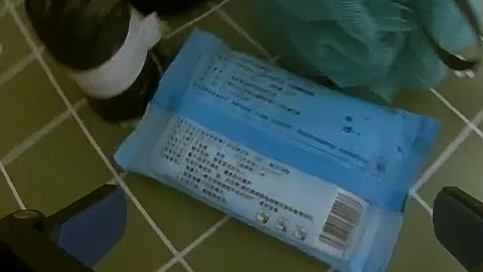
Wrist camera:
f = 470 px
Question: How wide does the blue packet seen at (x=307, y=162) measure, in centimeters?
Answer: ~6.7 cm

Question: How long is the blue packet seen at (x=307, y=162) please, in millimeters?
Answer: ~117 mm

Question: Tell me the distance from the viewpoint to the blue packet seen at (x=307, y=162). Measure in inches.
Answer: ~7.4 in

